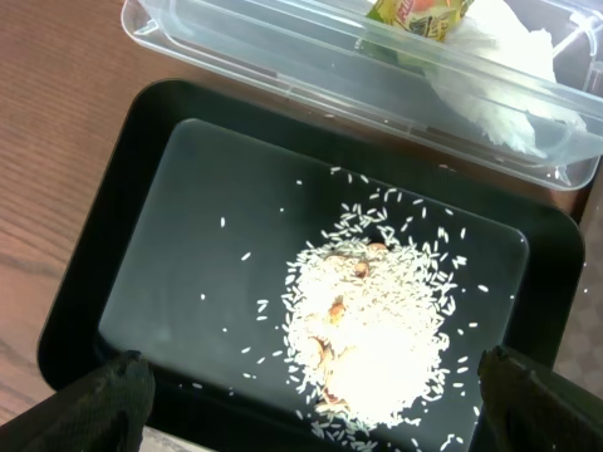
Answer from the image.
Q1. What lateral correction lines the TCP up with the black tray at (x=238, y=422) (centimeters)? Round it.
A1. left 4

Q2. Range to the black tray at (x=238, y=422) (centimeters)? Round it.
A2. 25

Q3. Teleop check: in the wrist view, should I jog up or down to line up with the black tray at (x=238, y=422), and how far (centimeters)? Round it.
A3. down 14

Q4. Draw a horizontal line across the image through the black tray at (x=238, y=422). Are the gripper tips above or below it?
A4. above

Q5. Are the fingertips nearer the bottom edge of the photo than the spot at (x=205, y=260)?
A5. yes

